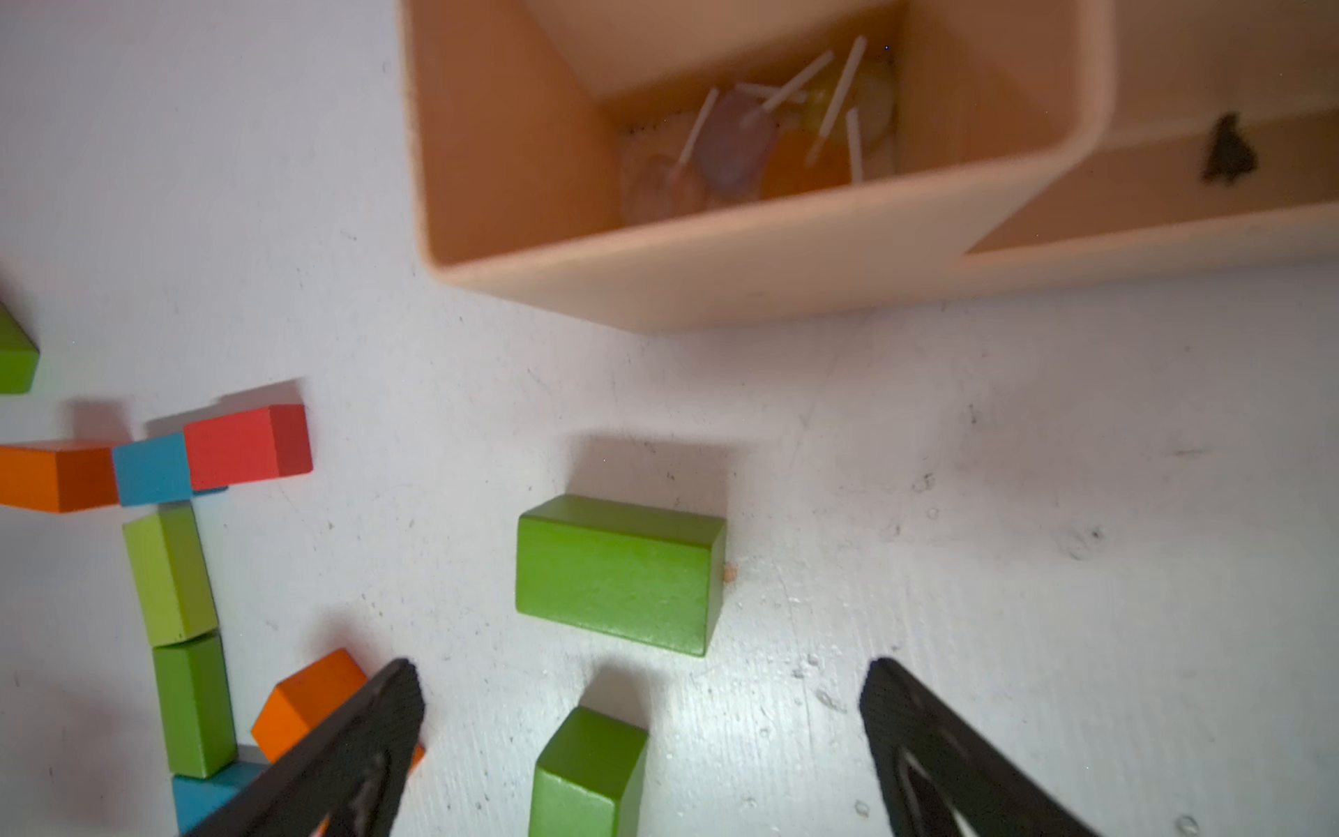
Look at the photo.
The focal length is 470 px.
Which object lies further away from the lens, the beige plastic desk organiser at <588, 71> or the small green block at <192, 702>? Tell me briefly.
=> I'd go with the small green block.
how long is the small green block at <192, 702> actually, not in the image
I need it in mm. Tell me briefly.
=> Estimated 63 mm.
